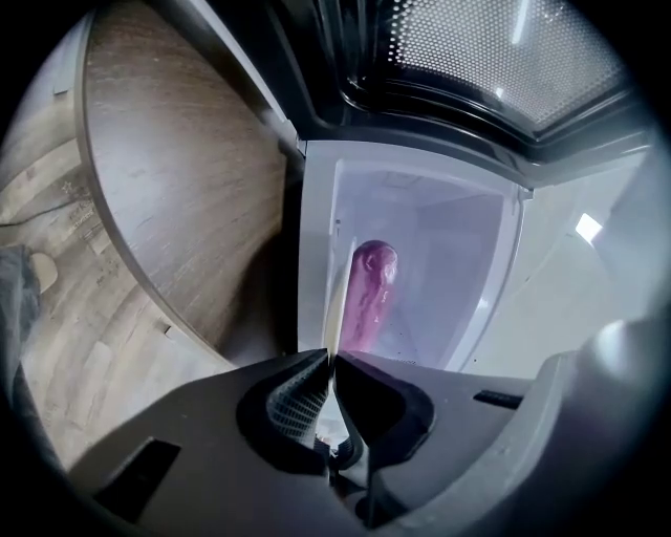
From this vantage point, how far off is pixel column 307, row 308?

17.1 cm

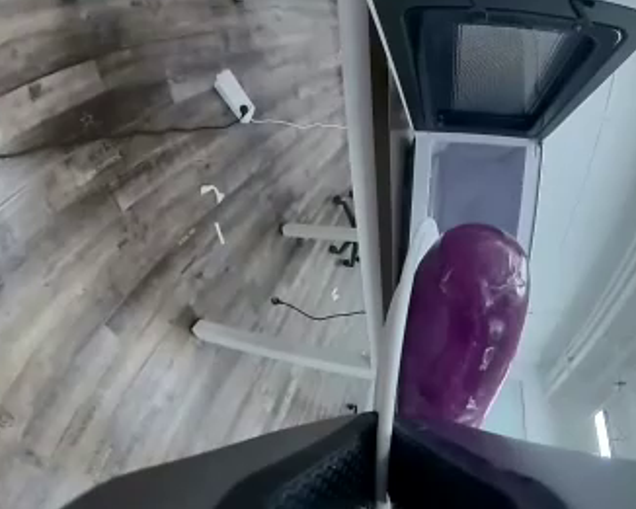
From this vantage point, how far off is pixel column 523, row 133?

38.9 cm

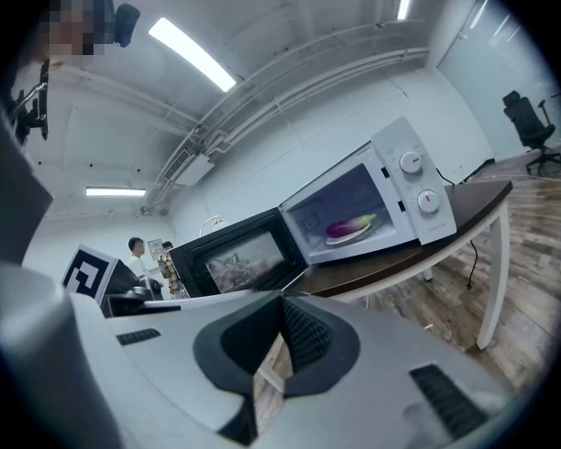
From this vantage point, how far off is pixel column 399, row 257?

24.5 cm

